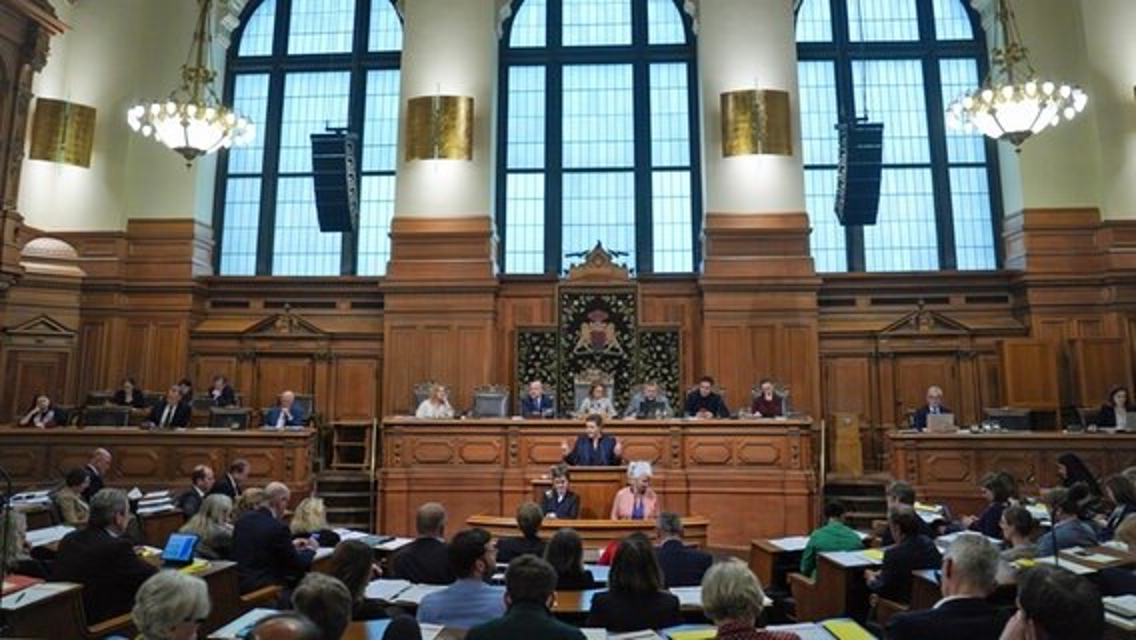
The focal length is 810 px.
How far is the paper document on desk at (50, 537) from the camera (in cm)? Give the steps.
Edges: (26, 538), (75, 528)
Physical span ≈ 33.6 cm
Apparent span = √((75 - 26)² + (538 - 528)²) = 50 px
Distance = focal length × physical span / apparent span = 810 × 33.6 / 50 = 544.3 cm
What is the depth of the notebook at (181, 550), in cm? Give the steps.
Edges: (160, 553), (196, 553)
Physical span ≈ 18.7 cm
Apparent span = 196 - 160 = 36 px
Distance = focal length × physical span / apparent span = 810 × 18.7 / 36 = 420.8 cm
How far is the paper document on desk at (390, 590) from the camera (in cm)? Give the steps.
Edges: (367, 586), (409, 587)
Physical span ≈ 22.5 cm
Apparent span = √((409 - 367)² + (587 - 586)²) = 42 px
Distance = focal length × physical span / apparent span = 810 × 22.5 / 42 = 433.9 cm
